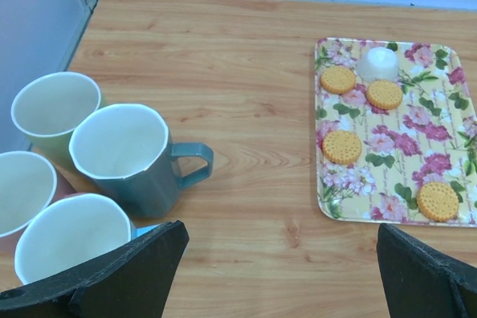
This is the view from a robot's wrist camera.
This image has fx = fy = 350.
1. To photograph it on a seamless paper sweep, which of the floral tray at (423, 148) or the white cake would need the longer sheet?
the floral tray
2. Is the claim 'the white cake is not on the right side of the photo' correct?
no
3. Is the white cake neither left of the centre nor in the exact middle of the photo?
yes
